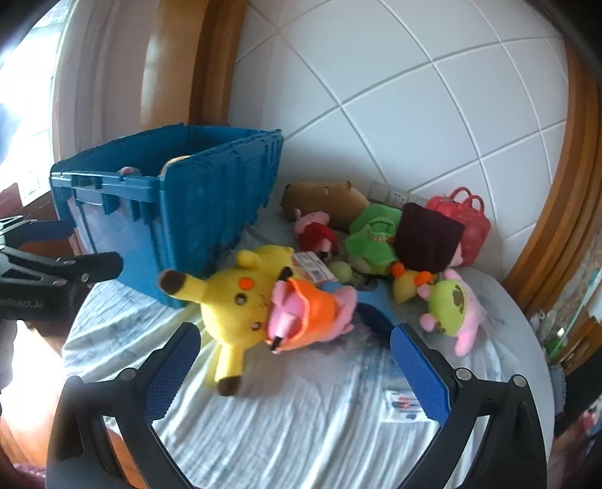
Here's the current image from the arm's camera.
Can you see whether pixel x=386, y=372 or the pink-and-orange plush @ x=304, y=312 is farther from the camera?
It would be pixel x=386, y=372.
how far is it pixel x=129, y=91 to the blue crate @ x=180, y=210
In centimetres, please.
My estimate is 127.4 cm.
Need to know if the blue crate @ x=180, y=210 is further from the camera than the yellow plush @ x=233, y=296. Answer yes or no.
no
Is pixel x=128, y=111 in excess of 50 cm from the lens? Answer yes or no.
yes
